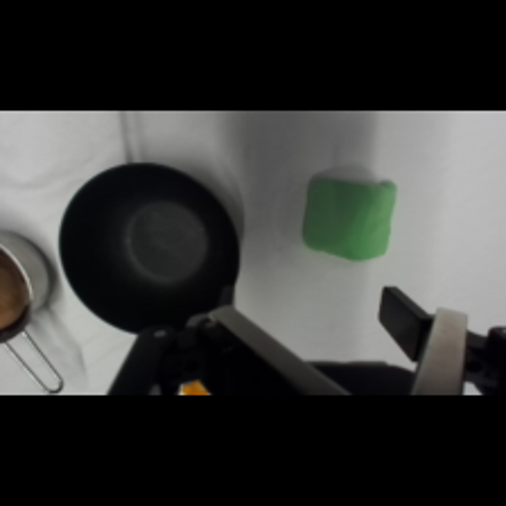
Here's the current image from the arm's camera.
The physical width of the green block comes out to 8.8 centimetres.
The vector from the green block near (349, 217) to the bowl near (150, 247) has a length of 22.5 centimetres.
